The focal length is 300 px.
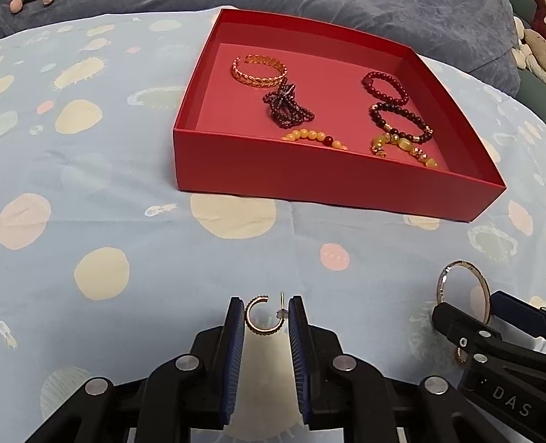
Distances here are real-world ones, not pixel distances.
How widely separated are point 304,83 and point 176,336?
26.5cm

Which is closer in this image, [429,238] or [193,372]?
[193,372]

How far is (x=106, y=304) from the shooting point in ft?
0.46

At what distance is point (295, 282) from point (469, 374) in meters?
0.11

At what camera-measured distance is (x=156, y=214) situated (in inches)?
6.96

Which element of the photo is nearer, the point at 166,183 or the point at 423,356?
the point at 423,356

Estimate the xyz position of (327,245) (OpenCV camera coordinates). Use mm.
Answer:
(34, 15, 187)

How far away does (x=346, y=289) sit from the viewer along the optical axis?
17.2cm

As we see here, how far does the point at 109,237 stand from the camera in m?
0.16

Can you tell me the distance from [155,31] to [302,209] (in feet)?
1.08

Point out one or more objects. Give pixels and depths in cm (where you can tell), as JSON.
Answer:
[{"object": "gold cuff", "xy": [260, 69], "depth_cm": 29.3}, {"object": "red box", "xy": [314, 187], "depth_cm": 18.8}, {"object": "worktop", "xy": [34, 182], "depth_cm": 17.1}, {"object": "small gold hoop earring", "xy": [263, 317]}]

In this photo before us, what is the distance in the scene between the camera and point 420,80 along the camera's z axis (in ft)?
0.98

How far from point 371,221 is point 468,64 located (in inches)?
42.39

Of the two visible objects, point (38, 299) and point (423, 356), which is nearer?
point (38, 299)

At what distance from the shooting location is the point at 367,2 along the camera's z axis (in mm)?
792

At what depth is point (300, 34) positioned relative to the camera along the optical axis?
0.31 m

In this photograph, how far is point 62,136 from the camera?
199 mm

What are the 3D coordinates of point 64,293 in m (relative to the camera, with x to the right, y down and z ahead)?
(-0.117, 0.040, 0.138)
